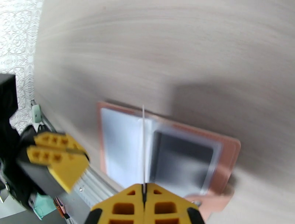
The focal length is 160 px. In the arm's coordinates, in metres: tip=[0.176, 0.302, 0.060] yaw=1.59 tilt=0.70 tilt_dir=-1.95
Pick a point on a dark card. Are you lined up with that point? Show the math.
Dark card: pixel (182, 158)
Going straight down, the gripper lands at: (182, 163)
Error right in the image ≈ 0.000 m
Error up in the image ≈ 0.004 m
Image right, in the arm's axes = (cos(yaw), sin(yaw)) = (cos(1.59), sin(1.59)) = (-0.019, 1.000)
Image up, in the arm's axes = (-sin(yaw), cos(yaw)) = (-1.000, -0.019)
Move = error right * image right + error up * image up = 0.000 * (-0.019, 1.000) + 0.004 * (-1.000, -0.019) = (-0.004, 0.000) m
Goal = tip + move = (0.176, 0.302) + (-0.004, 0.000) = (0.172, 0.302) m
Distance to move = sqrt((-0.004)^2 + 0.000^2) = 0.004 m
Lined up (within 0.02 m)? 0.004 < 0.02, so yes
